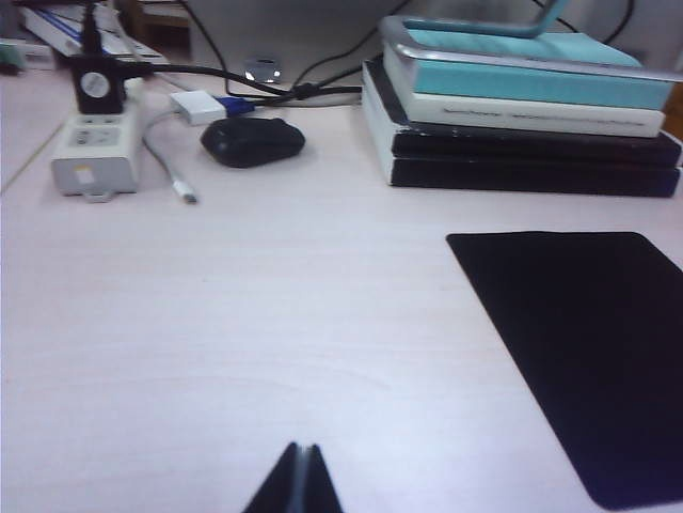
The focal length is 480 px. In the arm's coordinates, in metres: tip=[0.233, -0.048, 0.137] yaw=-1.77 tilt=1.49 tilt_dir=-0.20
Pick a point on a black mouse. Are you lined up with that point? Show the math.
Black mouse: pixel (238, 141)
Spot straight below the gripper: below the image
Error right in the image ≈ -0.089 m
Error up in the image ≈ 0.352 m
Image right, in the arm's axes = (cos(yaw), sin(yaw)) = (cos(-1.77), sin(-1.77)) = (-0.198, -0.980)
Image up, in the arm's axes = (-sin(yaw), cos(yaw)) = (0.980, -0.198)
Move = error right × image right + error up × image up = -0.089 × (-0.198, -0.980) + 0.352 × (0.980, -0.198) = (0.363, 0.018) m
New position = tip + move = (0.233, -0.048) + (0.363, 0.018) = (0.596, -0.030) m
Distance to move = √(0.363² + 0.018²) = 0.363 m
Lined up (within 0.02 m)? 0.363 ≥ 0.02, so no
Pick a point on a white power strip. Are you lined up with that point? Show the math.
White power strip: pixel (96, 157)
Spot straight below the gripper: below the image
Error right in the image ≈ -0.178 m
Error up in the image ≈ 0.279 m
Image right, in the arm's axes = (cos(yaw), sin(yaw)) = (cos(-1.77), sin(-1.77)) = (-0.198, -0.980)
Image up, in the arm's axes = (-sin(yaw), cos(yaw)) = (0.980, -0.198)
Move = error right × image right + error up × image up = -0.178 × (-0.198, -0.980) + 0.279 × (0.980, -0.198) = (0.309, 0.119) m
New position = tip + move = (0.233, -0.048) + (0.309, 0.119) = (0.542, 0.071) m
Distance to move = √(0.309² + 0.119²) = 0.331 m
Lined up (within 0.02 m)? 0.331 ≥ 0.02, so no
